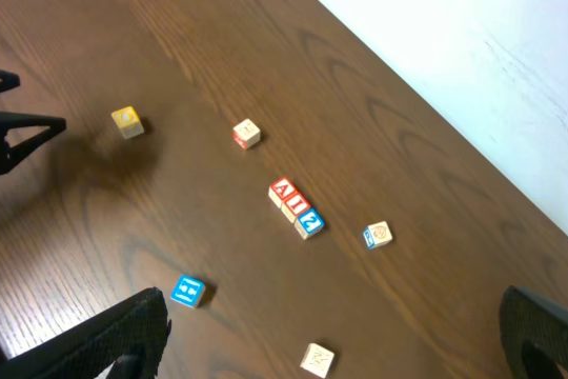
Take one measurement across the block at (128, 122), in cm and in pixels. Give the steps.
Physical span ~ 3.8 cm
Edges: (122, 110), (134, 134)
Apparent span = sqrt((134 - 122)**2 + (134 - 110)**2) = 27 px
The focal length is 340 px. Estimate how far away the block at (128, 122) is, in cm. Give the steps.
Depth = focal length * physical span / apparent span = 340 * 3.8 / 27 = 47.9 cm
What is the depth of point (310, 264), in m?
0.498
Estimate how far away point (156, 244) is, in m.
0.465
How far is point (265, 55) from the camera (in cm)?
64.3
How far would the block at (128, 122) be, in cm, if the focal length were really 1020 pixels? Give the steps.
Depth = focal length * physical span / apparent span = 1020 * 3.8 / 27 = 143.6 cm
